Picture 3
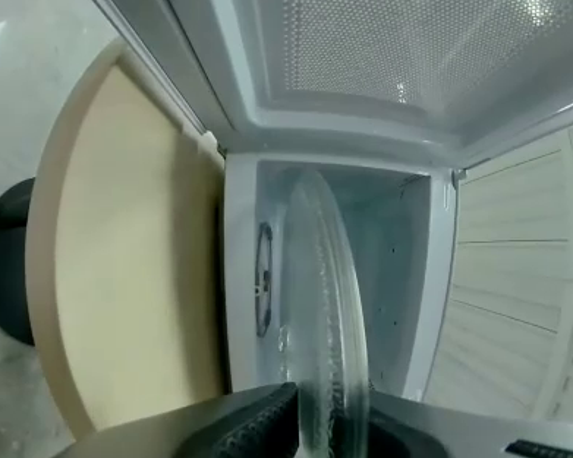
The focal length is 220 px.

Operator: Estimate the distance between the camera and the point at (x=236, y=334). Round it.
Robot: The point at (x=236, y=334) sits about 8 in away.
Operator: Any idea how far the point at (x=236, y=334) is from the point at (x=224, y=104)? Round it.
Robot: They're about 7 in apart.
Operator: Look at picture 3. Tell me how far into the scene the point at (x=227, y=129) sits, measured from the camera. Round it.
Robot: Close to 7 in.
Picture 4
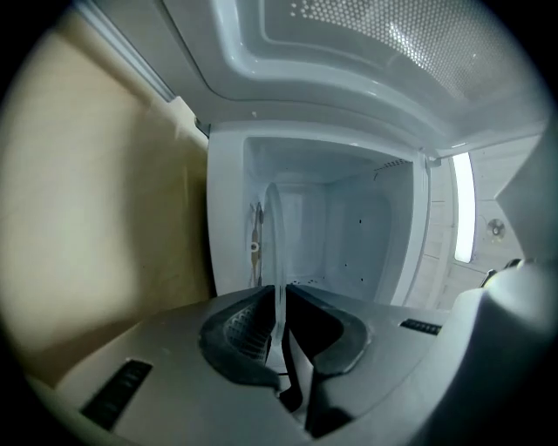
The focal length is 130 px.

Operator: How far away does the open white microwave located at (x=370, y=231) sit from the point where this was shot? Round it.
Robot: Maybe 8 in.
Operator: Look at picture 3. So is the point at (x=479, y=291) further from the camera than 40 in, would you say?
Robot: yep
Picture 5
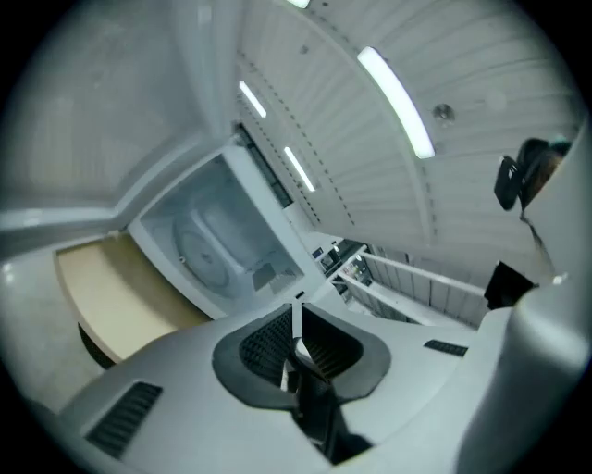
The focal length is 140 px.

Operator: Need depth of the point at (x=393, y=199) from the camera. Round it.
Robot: It's about 79 in away.
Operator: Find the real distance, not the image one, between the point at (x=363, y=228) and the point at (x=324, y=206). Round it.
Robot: About 54 in, straight-line.
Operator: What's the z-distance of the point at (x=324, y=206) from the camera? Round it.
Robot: It's about 159 in away.
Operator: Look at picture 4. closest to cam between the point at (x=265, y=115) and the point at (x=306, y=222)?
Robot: Looks like the point at (x=265, y=115).
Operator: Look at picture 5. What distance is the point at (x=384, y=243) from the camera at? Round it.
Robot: Roughly 112 in from the viewpoint.
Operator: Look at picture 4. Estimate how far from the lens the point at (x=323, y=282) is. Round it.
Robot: Looks like 13 in.
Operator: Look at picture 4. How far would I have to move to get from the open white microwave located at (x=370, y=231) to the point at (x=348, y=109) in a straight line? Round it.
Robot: That's roughly 7 in.
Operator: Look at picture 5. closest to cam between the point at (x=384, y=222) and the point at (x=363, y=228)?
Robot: That would be the point at (x=384, y=222).
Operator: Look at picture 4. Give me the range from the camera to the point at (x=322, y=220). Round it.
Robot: It's about 14 in away.
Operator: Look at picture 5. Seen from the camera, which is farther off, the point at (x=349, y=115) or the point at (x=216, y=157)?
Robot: The point at (x=349, y=115), by depth.
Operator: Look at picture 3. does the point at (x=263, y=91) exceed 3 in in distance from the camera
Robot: yep
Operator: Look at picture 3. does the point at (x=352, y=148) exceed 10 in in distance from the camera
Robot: nope
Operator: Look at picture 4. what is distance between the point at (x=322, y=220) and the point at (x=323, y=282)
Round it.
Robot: My estimate is 7 in.
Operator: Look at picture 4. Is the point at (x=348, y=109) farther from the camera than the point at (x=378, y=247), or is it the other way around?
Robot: Probably the point at (x=378, y=247).
